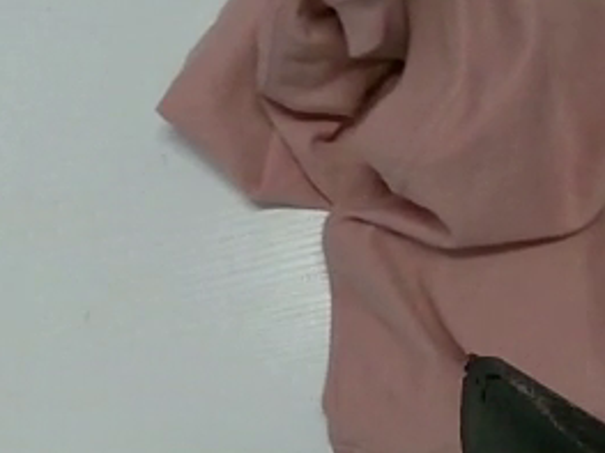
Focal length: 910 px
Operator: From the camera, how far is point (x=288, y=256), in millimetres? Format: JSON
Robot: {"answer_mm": 406}
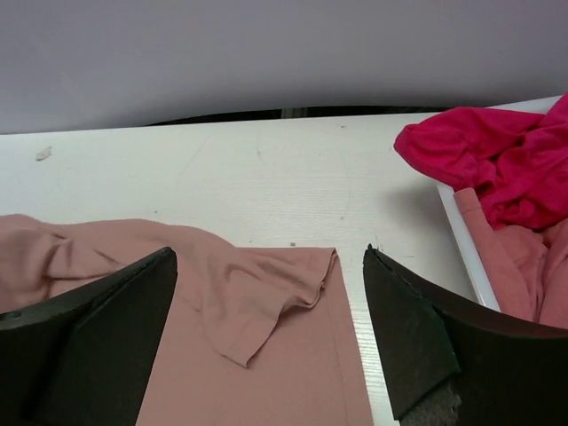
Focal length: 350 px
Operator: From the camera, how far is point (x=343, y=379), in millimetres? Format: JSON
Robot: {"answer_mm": 363}
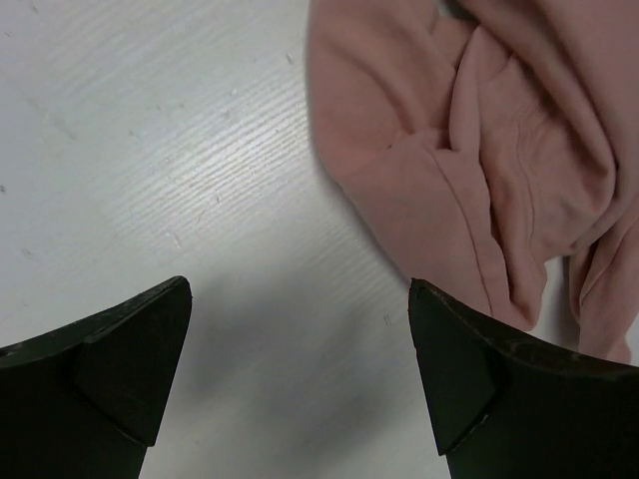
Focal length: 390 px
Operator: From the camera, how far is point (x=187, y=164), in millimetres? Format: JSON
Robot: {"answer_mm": 203}
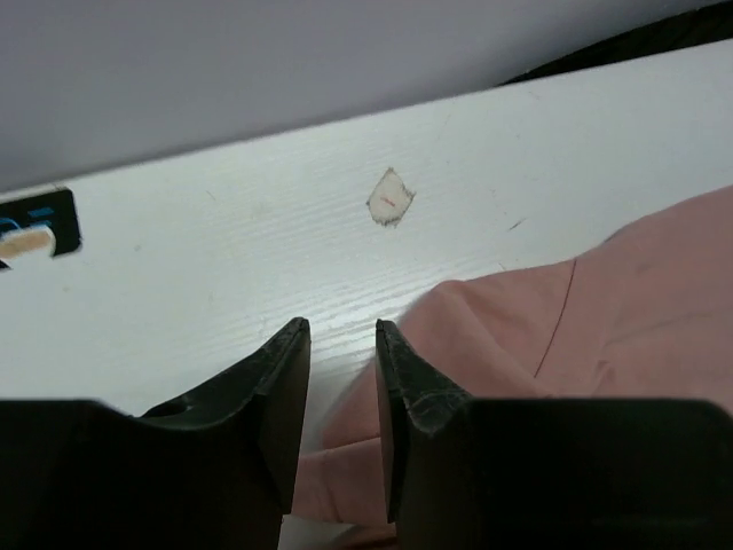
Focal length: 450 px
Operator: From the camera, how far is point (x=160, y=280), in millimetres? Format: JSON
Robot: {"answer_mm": 216}
